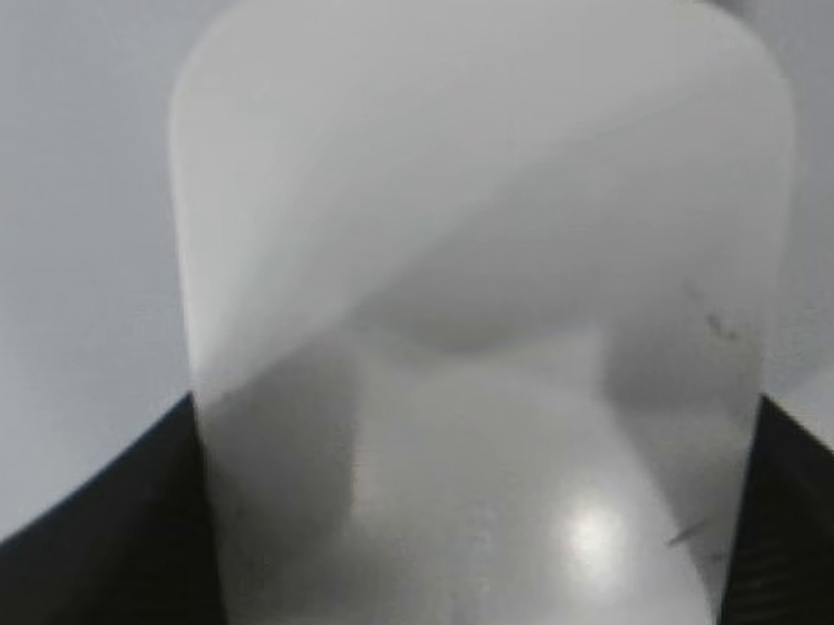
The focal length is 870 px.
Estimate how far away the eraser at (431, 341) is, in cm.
9.1
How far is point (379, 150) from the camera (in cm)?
8.6
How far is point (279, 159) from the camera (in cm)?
8.6
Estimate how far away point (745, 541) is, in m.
0.098
